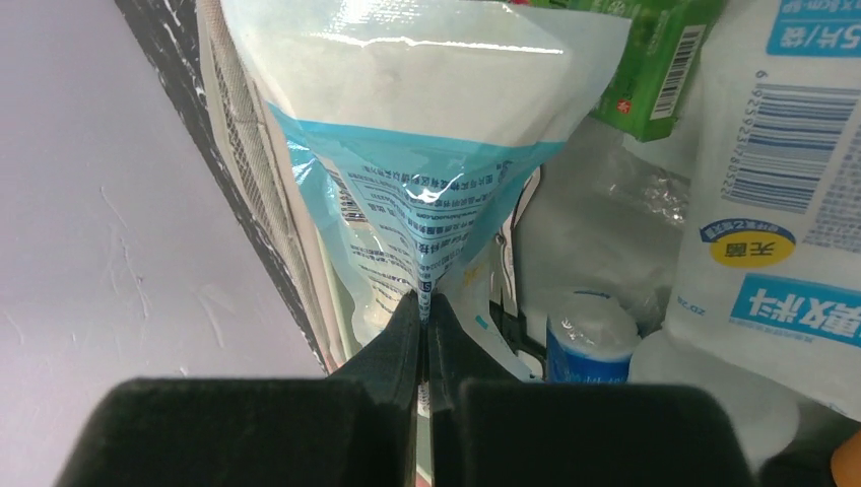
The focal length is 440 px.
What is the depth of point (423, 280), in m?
0.123
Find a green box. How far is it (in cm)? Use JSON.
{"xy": [660, 62], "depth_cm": 10.4}
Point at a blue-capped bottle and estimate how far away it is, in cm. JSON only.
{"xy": [593, 335], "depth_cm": 15.8}
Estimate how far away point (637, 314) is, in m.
0.170
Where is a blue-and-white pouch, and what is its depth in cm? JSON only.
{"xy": [426, 152], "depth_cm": 10.1}
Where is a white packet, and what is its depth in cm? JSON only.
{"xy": [782, 203], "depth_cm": 9.7}
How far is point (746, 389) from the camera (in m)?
0.130
